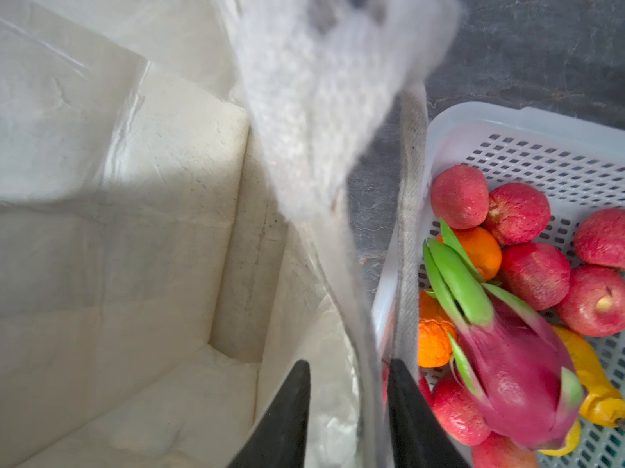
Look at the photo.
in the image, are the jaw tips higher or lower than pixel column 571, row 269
lower
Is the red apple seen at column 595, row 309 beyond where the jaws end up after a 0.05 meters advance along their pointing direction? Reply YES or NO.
YES
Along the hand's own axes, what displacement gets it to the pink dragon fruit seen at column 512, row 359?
0.118 meters right, 0.076 meters down, 0.064 meters forward
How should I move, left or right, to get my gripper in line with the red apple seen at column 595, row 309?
right
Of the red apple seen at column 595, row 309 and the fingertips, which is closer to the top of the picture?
the red apple seen at column 595, row 309
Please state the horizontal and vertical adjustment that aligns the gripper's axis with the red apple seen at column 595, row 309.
0.224 meters right, 0.081 meters down
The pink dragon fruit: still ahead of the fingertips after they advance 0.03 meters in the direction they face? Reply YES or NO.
YES
